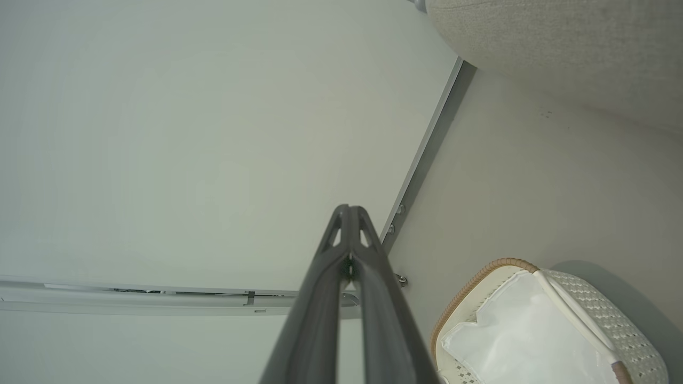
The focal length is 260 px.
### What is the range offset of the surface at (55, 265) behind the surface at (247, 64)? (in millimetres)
157 mm

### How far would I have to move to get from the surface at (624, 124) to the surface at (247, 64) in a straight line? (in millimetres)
692 mm

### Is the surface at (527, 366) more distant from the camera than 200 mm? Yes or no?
yes

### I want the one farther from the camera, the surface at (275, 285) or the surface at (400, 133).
the surface at (275, 285)

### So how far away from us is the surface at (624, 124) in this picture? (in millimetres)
373 mm

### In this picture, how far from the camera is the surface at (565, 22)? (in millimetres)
177 mm

